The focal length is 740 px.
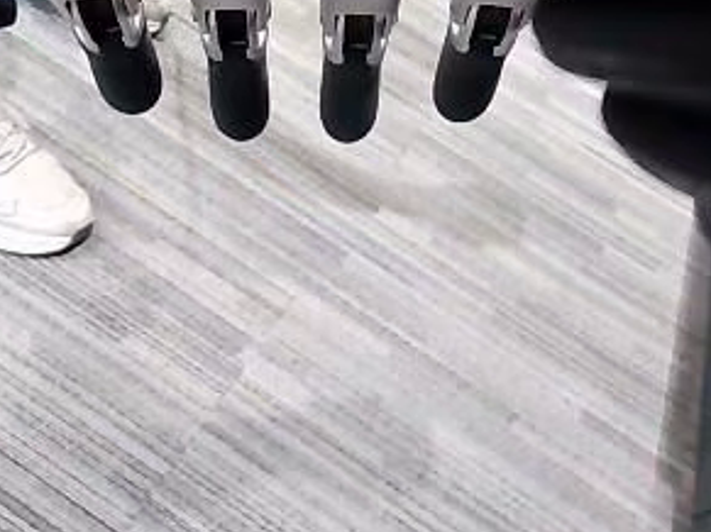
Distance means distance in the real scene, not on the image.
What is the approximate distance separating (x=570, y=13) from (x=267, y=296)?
2.272 feet

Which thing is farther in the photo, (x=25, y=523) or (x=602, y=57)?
(x=25, y=523)

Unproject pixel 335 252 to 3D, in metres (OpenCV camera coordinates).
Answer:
(-0.021, -0.014, 0.825)

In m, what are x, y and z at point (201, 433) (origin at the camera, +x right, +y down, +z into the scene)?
(-0.131, 0.144, 0.631)

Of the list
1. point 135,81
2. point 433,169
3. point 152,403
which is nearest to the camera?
point 135,81

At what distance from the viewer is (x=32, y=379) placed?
0.604 meters

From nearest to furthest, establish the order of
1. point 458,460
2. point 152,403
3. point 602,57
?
point 602,57
point 152,403
point 458,460

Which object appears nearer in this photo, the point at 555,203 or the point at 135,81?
the point at 135,81

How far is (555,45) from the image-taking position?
75mm

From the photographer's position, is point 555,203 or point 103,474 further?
point 555,203

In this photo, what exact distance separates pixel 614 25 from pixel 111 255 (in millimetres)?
696

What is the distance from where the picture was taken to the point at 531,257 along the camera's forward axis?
0.954 meters

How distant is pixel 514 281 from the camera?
0.910 metres

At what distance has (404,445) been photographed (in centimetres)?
69.9

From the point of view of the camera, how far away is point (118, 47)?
5.78 inches

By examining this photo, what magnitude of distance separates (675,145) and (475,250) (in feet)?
2.808

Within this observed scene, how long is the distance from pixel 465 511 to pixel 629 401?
277 mm

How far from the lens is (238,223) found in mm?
800

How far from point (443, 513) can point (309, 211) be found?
363mm

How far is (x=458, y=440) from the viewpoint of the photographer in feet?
2.386

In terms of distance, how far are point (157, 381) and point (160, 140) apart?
0.309 m

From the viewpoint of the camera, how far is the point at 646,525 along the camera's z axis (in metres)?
0.746

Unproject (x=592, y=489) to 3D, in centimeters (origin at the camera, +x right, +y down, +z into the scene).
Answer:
(23.7, 22.4, 74.9)
